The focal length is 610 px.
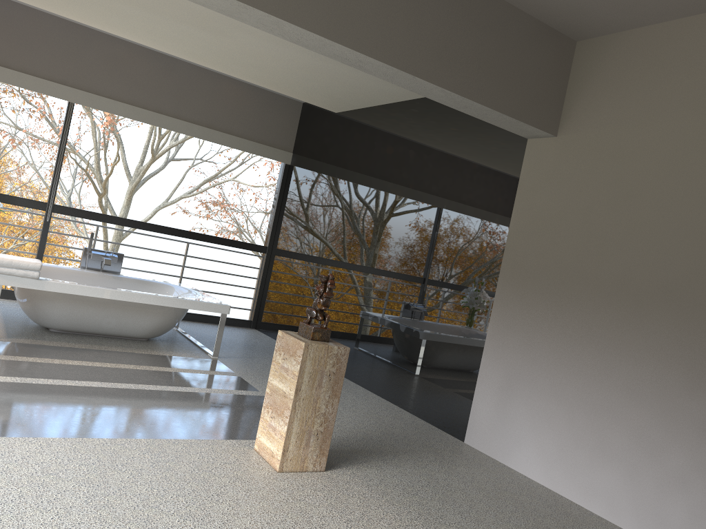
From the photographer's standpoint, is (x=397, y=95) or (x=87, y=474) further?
(x=397, y=95)

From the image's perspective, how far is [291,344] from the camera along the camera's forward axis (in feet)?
10.9

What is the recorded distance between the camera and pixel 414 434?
176 inches

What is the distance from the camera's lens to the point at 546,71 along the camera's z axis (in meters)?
4.19

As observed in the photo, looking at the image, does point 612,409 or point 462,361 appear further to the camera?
point 462,361

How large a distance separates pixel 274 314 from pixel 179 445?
167 inches

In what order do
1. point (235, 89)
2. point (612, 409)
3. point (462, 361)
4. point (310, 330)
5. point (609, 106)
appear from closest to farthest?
point (310, 330)
point (612, 409)
point (609, 106)
point (462, 361)
point (235, 89)

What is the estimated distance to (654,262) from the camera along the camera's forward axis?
3556 millimetres

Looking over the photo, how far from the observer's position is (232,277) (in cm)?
960

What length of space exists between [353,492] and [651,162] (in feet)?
8.50

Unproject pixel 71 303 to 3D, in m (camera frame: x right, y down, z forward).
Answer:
(-2.40, 0.38, 5.20)

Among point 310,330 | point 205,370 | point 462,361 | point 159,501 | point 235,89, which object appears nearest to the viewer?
point 159,501

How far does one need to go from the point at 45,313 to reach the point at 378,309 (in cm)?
291

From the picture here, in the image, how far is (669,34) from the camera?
373 centimetres

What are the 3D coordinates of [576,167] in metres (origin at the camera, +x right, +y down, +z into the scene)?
(1.51, -0.61, 4.13)

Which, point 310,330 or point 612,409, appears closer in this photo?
point 310,330

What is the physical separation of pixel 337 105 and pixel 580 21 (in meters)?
3.22

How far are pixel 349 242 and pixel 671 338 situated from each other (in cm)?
353

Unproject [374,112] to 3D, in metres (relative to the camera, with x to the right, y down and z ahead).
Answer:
(0.23, -1.53, 6.41)

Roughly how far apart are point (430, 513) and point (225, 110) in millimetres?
5628

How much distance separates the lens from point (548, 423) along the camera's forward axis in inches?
156

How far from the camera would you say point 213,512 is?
261 centimetres

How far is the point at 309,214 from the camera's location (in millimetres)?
7236
